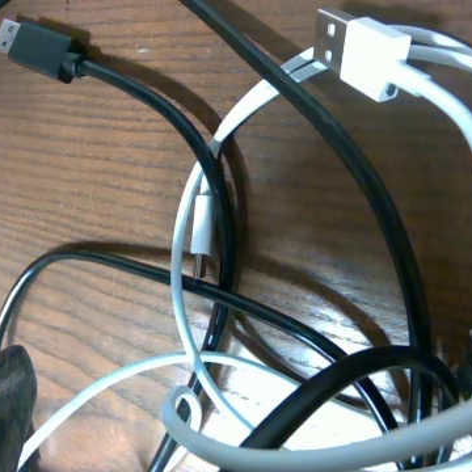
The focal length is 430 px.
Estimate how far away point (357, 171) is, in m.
0.10
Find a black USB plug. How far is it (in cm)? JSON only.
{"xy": [38, 47], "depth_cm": 14.1}
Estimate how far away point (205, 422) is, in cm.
13.6
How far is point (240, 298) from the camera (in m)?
0.12
